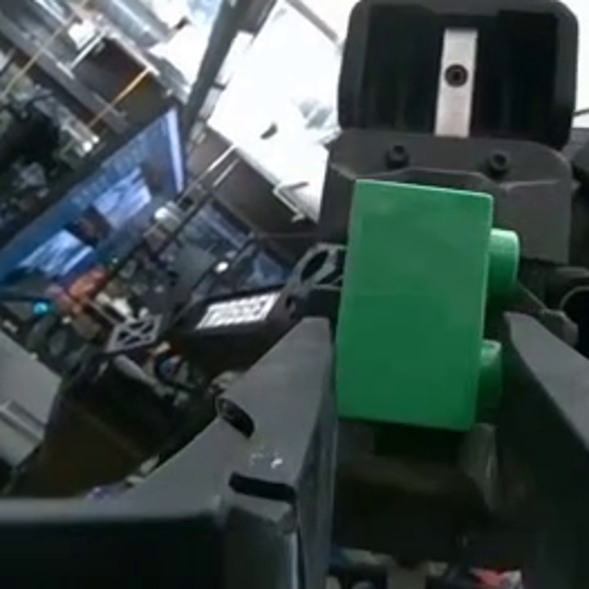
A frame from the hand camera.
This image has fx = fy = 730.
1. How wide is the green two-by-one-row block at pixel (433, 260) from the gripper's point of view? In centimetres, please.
My estimate is 1.9 centimetres.
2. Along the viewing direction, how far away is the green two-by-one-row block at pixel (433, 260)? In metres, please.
Looks like 0.095 metres.
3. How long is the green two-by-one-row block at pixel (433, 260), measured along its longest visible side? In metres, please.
Maybe 0.031 metres.
